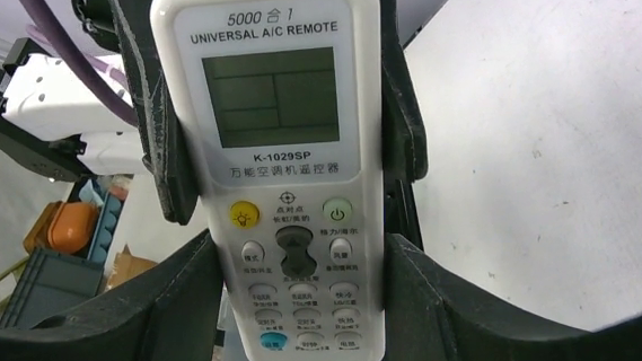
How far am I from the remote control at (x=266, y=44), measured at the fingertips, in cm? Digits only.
7.3
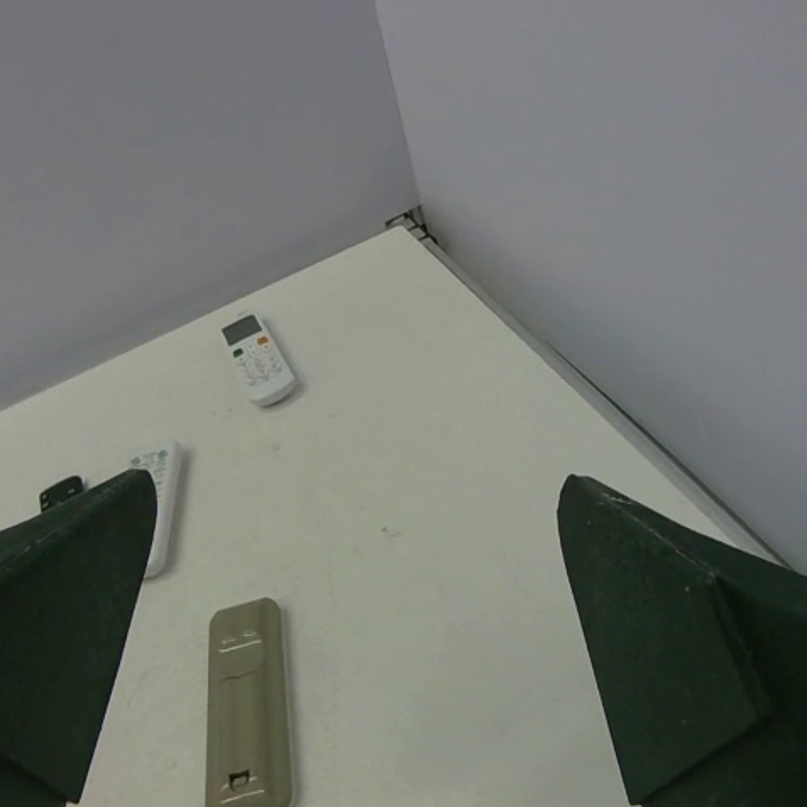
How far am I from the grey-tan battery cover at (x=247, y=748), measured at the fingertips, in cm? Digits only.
28.9
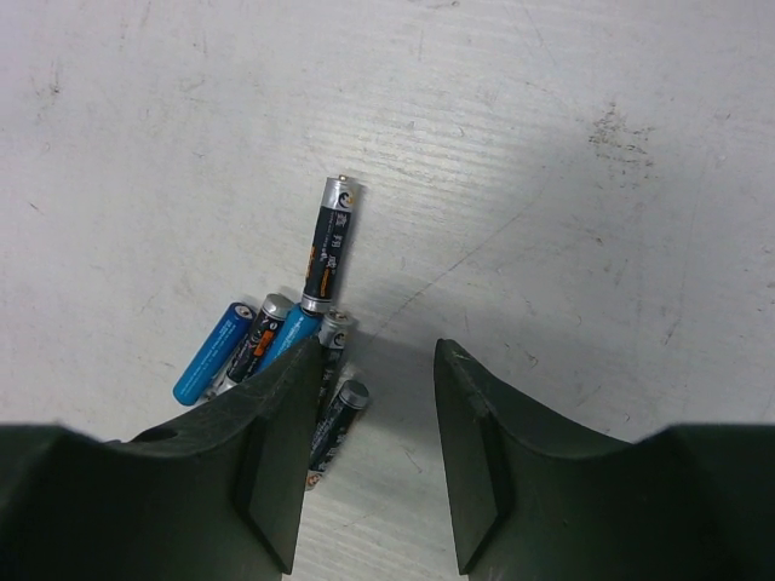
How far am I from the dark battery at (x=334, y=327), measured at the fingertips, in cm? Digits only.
1.5
